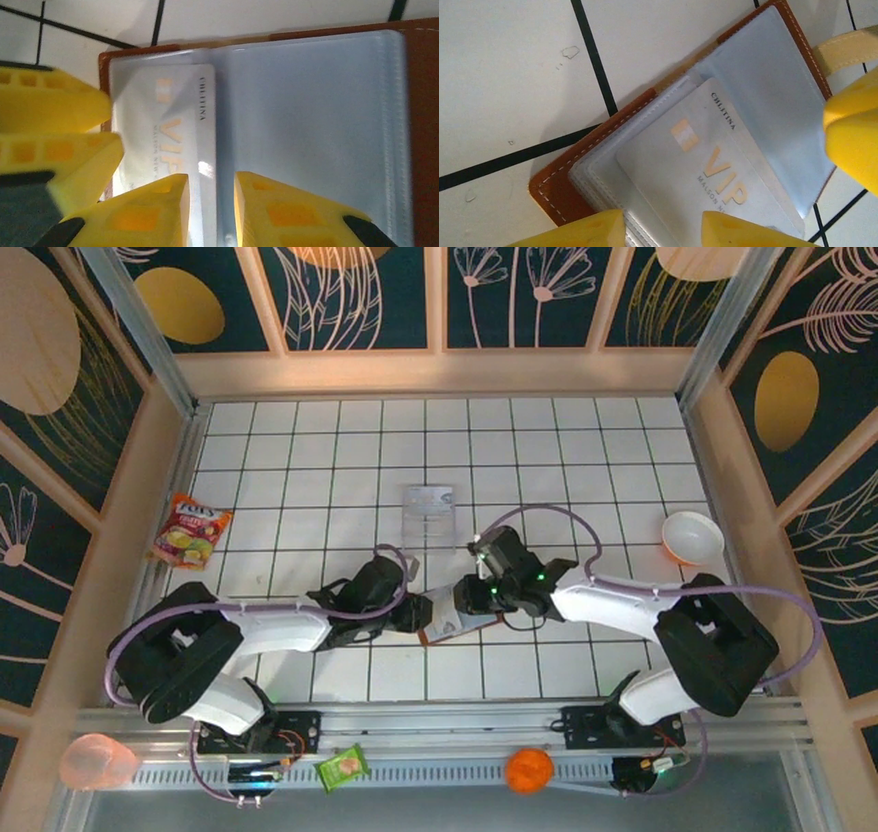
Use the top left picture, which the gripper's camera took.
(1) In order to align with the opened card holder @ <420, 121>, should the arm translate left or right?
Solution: right
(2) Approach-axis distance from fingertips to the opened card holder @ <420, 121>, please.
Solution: 1 centimetre
